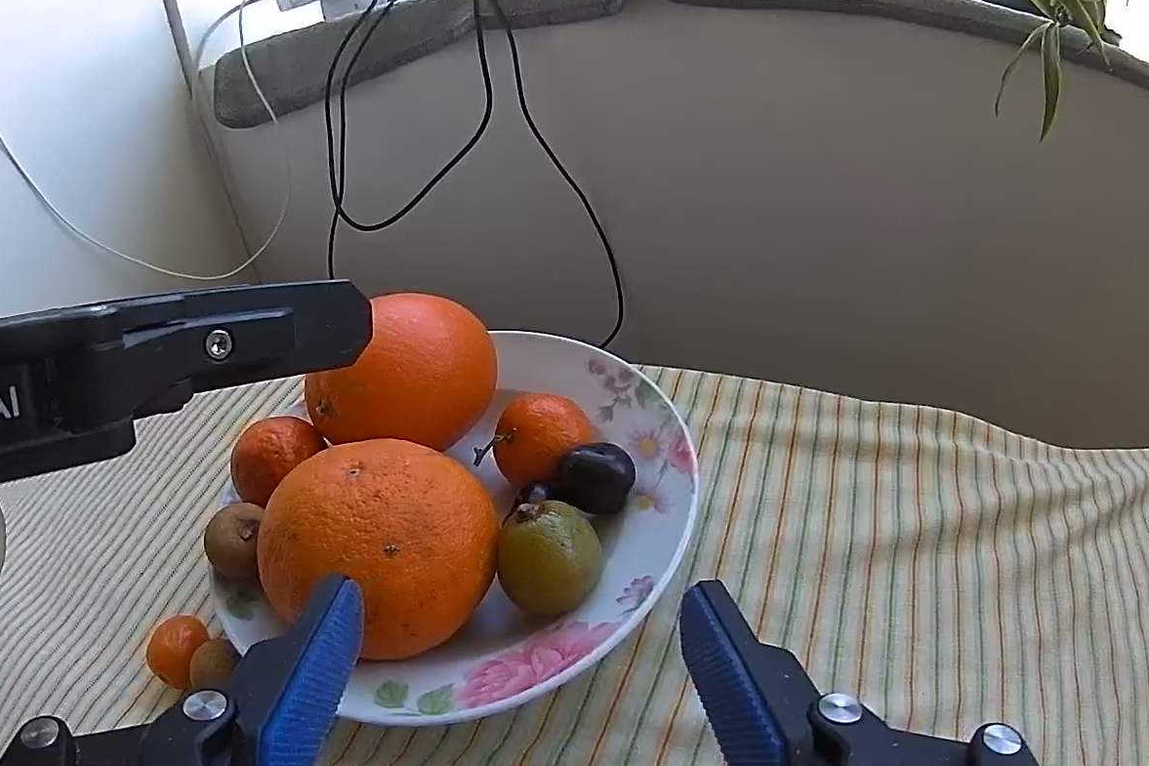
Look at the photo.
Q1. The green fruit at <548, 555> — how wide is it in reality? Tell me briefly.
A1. Somewhere near 3.1 centimeters.

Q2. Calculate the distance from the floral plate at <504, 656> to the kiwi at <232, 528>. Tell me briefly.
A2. That's roughly 9.6 centimeters.

